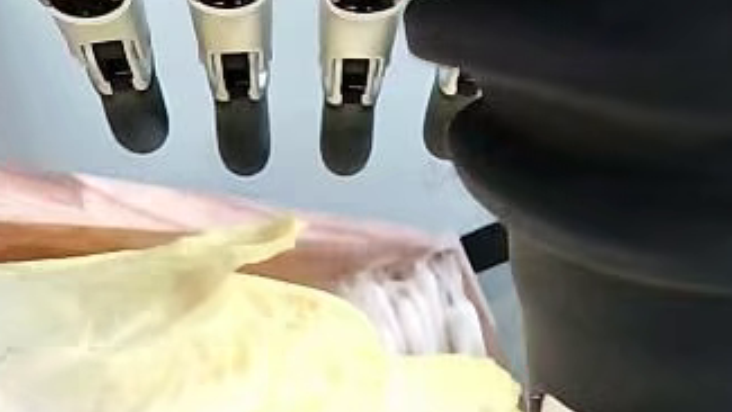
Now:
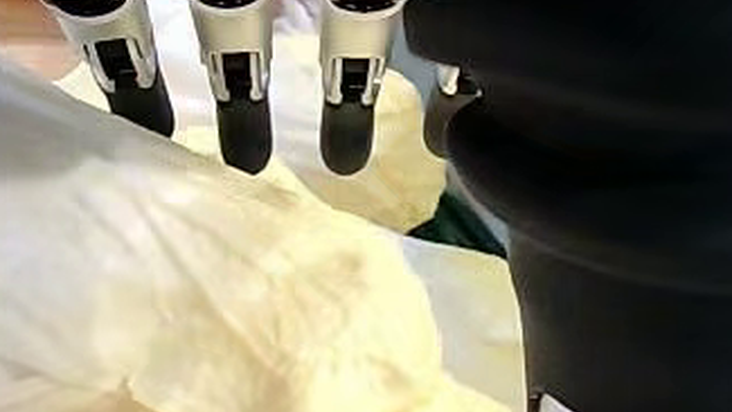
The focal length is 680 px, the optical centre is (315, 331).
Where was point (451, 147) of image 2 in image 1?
on the gripper
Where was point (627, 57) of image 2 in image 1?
on the gripper
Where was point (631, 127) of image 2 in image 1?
on the gripper
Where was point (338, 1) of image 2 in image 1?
on the gripper
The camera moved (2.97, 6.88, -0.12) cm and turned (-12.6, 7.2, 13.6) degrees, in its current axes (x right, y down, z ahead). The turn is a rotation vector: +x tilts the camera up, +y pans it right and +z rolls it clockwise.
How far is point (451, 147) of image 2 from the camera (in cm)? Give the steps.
Match in image 1: it moves with the camera, so can't triangulate
Estimated depth ≈ 7.0 cm
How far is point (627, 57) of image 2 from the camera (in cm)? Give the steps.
Match in image 1: it moves with the camera, so can't triangulate
Estimated depth ≈ 4.8 cm
